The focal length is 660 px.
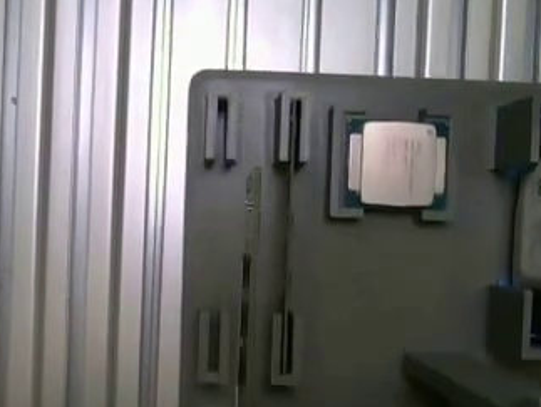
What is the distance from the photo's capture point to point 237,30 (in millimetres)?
363

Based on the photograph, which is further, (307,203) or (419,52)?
(419,52)

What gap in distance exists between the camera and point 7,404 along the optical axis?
0.329 m

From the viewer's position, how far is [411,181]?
13.58 inches

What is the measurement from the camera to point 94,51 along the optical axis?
351mm

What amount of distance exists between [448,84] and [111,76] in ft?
0.582

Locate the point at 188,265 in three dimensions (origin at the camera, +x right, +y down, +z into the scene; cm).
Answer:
(-4.3, 3.3, 34.2)

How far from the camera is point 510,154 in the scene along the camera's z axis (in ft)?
1.138

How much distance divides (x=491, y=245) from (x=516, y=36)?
0.114 meters

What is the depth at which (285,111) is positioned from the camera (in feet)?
1.082

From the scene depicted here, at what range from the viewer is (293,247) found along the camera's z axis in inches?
13.71

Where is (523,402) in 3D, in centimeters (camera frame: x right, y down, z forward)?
(8.5, 6.8, 22.9)

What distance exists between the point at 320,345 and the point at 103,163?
0.150 metres

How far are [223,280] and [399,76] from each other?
5.67 inches

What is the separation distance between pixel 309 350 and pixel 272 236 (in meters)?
0.063

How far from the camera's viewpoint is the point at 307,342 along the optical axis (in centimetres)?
34.6

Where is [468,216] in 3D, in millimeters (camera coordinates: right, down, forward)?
(103, 8, 361)

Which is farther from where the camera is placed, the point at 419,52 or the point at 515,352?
the point at 419,52

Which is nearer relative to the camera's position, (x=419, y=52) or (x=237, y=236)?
(x=237, y=236)

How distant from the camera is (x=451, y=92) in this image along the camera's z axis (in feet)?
1.197

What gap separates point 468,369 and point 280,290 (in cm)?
9.8
